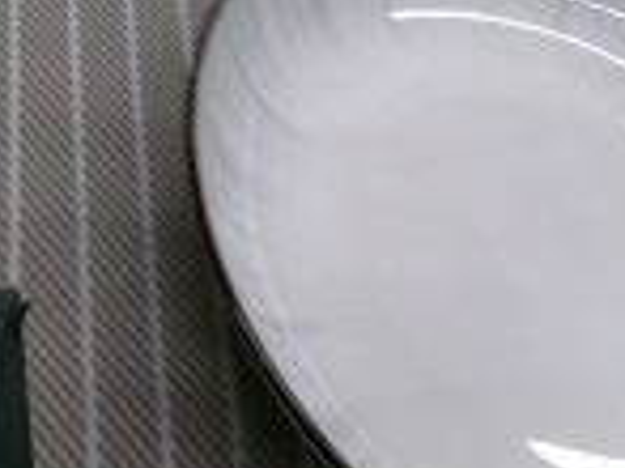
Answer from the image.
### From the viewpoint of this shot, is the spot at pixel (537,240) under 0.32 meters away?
yes

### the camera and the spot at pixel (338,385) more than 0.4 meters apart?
no

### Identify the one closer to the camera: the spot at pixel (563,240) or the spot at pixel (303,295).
the spot at pixel (303,295)

